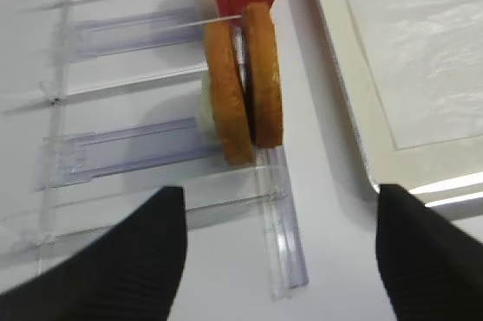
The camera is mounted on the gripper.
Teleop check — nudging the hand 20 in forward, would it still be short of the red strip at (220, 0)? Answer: Nope.
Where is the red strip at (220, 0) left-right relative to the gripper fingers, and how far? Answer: Left: 0.043 m.
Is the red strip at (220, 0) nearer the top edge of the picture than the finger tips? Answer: Yep.
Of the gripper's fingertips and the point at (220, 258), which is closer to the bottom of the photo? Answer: The point at (220, 258).
